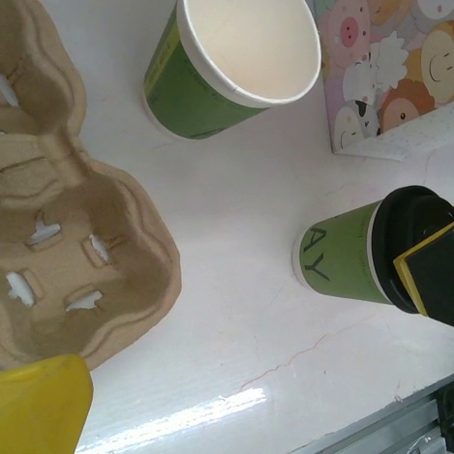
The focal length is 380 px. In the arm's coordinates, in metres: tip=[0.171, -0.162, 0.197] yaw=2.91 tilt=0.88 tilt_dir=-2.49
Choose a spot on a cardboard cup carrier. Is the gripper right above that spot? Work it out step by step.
Cardboard cup carrier: at (51, 213)
Spot straight below the gripper: (122, 336)
Offset right in the picture: about -0.037 m
Offset up in the picture: about 0.068 m
Picture right, in the arm's axes = (cos(yaw), sin(yaw)) = (cos(2.91), sin(2.91)) = (-0.973, 0.230)
Picture up, in the arm's axes = (-sin(yaw), cos(yaw)) = (-0.230, -0.973)
Move = offset right * picture right + offset up * picture up = -0.037 * (-0.973, 0.230) + 0.068 * (-0.230, -0.973) = (0.020, -0.075) m
Target = tip + move = (0.171, -0.162) + (0.020, -0.075) = (0.191, -0.237) m
Distance to move = sqrt(0.020^2 + (-0.075)^2) = 0.078 m
Lined up (within 0.02 m)? 0.078 >= 0.02, so no
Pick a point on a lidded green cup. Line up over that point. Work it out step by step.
Lidded green cup: at (346, 257)
Spot straight below the gripper: (122, 336)
Offset right in the picture: about 0.140 m
Offset up in the picture: about 0.048 m
Picture right, in the arm's axes = (cos(yaw), sin(yaw)) = (cos(2.91), sin(2.91)) = (-0.973, 0.230)
Picture up, in the arm's axes = (-sin(yaw), cos(yaw)) = (-0.230, -0.973)
Move = offset right * picture right + offset up * picture up = 0.140 * (-0.973, 0.230) + 0.048 * (-0.230, -0.973) = (-0.147, -0.015) m
Target = tip + move = (0.171, -0.162) + (-0.147, -0.015) = (0.024, -0.177) m
Distance to move = sqrt((-0.147)^2 + (-0.015)^2) = 0.148 m
Lined up to begin with (within 0.02 m)? 0.148 >= 0.02, so no
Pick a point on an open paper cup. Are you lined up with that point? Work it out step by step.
Open paper cup: at (234, 58)
Spot straight below the gripper: (122, 336)
Offset right in the picture: about 0.066 m
Offset up in the picture: about 0.191 m
Picture right, in the arm's axes = (cos(yaw), sin(yaw)) = (cos(2.91), sin(2.91)) = (-0.973, 0.230)
Picture up, in the arm's axes = (-sin(yaw), cos(yaw)) = (-0.230, -0.973)
Move = offset right * picture right + offset up * picture up = 0.066 * (-0.973, 0.230) + 0.191 * (-0.230, -0.973) = (-0.108, -0.171) m
Target = tip + move = (0.171, -0.162) + (-0.108, -0.171) = (0.063, -0.333) m
Distance to move = sqrt((-0.108)^2 + (-0.171)^2) = 0.202 m
Lined up (within 0.02 m)? 0.202 >= 0.02, so no
